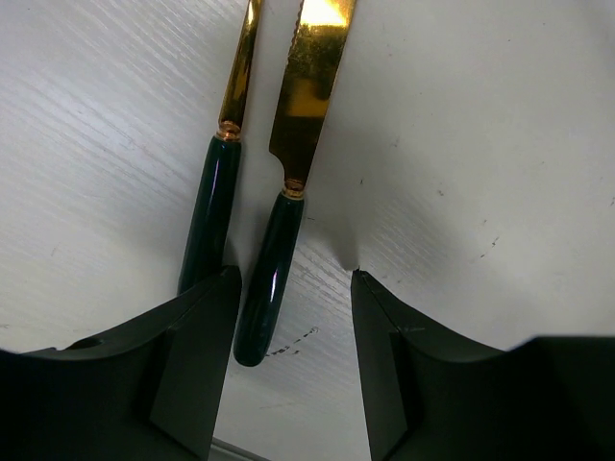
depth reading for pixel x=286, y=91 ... 5 inches.
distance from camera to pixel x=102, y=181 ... 5 inches.
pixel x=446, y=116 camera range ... 5 inches.
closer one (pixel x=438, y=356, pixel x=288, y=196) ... Pixel x=438, y=356.
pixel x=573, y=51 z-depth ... 5 inches.
